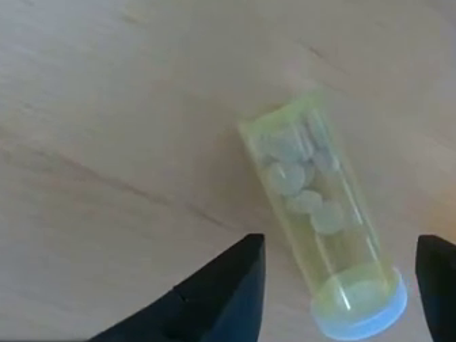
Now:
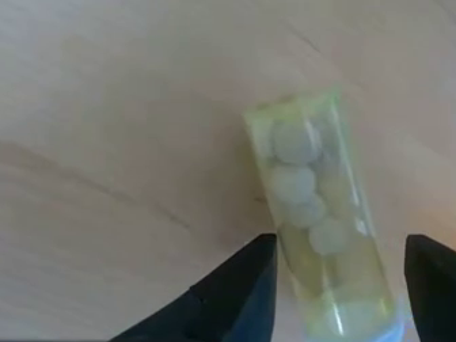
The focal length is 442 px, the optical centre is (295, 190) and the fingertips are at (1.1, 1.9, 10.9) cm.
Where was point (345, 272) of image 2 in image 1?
[346, 258]
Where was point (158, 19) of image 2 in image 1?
[173, 41]
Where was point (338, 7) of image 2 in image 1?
[335, 16]
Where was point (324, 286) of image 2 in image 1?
[329, 271]
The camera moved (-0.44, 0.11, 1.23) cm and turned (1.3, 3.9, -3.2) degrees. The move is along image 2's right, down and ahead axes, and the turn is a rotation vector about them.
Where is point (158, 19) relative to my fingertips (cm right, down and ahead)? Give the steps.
Match in image 1: (173, 41)
Lens distortion: small
Corrected for the turn = (173, 41) rotated by (-1.3, -3.9, 3.2) degrees = (149, 42)
Parallax in y = 42 - 19 = 23 px
Pixels from centre = 42 - 190 = -148 px
Depth = (focal length * move down - pixels from centre * move ahead) / parallax = (442 * 0.11 - (-148) * 1.23) / 23 = (48.62 - (-182.04)) / 23 = 230.66 / 23 = 10.0 cm
Right of the camera = (x - centre x) * depth / focal length = (158 - 295) * 10.0 / 442 = -3.1 cm
Down from the camera = (y - centre y) * depth / focal length = (19 - 190) * 10.0 / 442 = -3.9 cm
From the fingertips = (right, down, depth) - fingertips = (-3.1, -3.9, 10.0) - (1.1, 1.9, 10.9) = (-4.2, -5.8, -0.9) cm
Between the fingers? no
